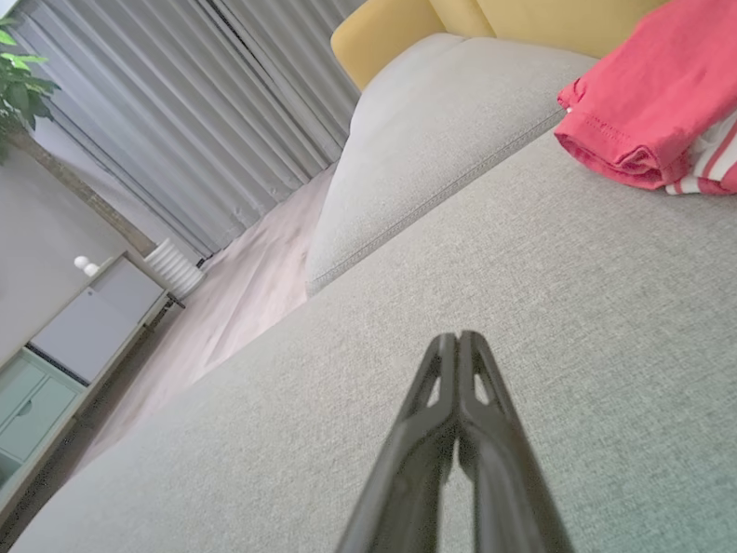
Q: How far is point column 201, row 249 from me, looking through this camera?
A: About 4.19 m from the camera.
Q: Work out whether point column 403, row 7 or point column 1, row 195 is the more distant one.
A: Point column 1, row 195 is the farther one.
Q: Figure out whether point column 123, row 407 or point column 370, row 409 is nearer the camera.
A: Point column 370, row 409, by the look of it.
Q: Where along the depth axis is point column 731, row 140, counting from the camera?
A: 0.19 m or so.
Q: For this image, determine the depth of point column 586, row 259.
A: Roughly 0.22 m.
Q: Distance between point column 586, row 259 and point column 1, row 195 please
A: I get 3.63 m.
